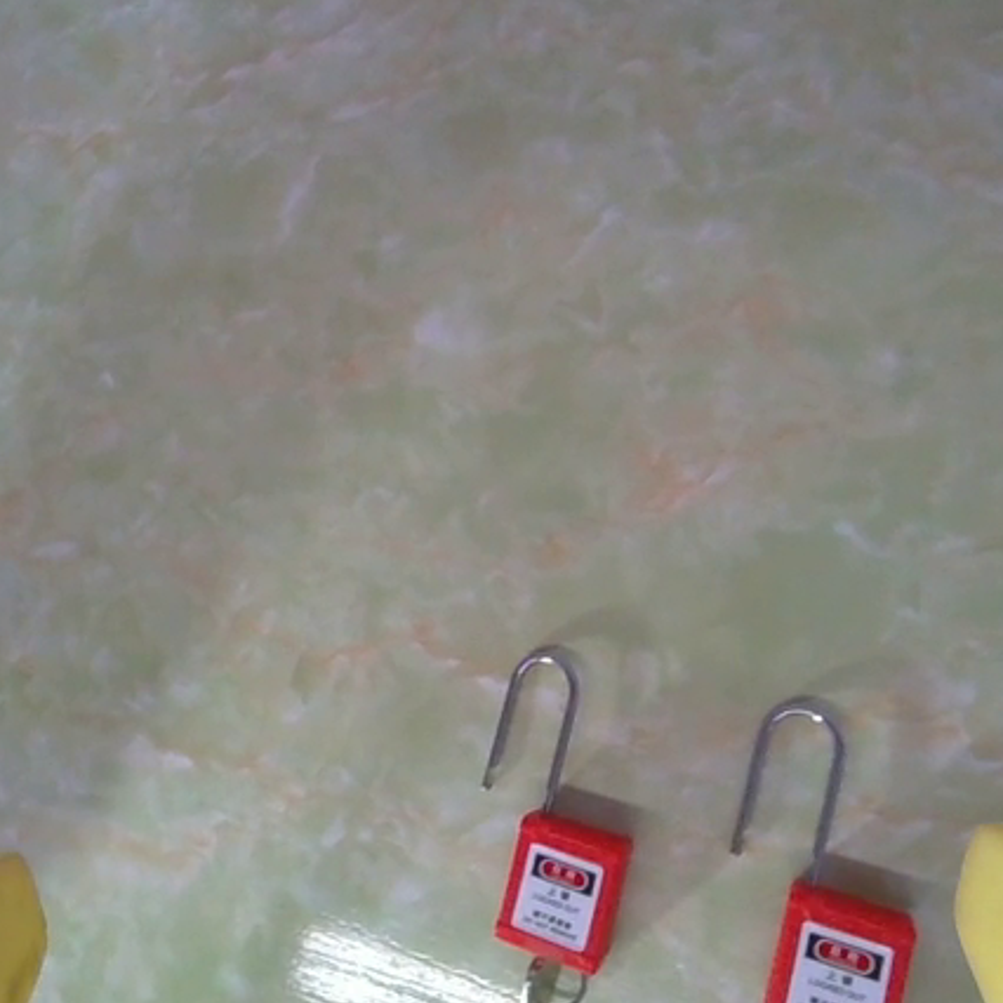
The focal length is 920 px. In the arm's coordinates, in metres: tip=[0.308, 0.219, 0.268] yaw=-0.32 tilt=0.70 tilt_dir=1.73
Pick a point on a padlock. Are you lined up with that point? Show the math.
Padlock: pixel (568, 874)
Where the gripper would land, going straight down: (751, 737)
Gap right in the picture ≈ -0.063 m
Gap up in the picture ≈ -0.045 m
Picture right, in the arm's axes = (cos(yaw), sin(yaw)) = (cos(-0.32), sin(-0.32)) = (0.949, -0.315)
Picture up, in the arm's axes = (-sin(yaw), cos(yaw)) = (0.315, 0.949)
Move = gap right × picture right + gap up × picture up = -0.063 × (0.949, -0.315) + (-0.045) × (0.315, 0.949) = (-0.074, -0.023) m
Target = tip + move = (0.308, 0.219) + (-0.074, -0.023) = (0.234, 0.196) m
Length of the move = √((-0.074)² + (-0.023)²) = 0.077 m
Lined up (within 0.02 m)? 0.077 ≥ 0.02, so no
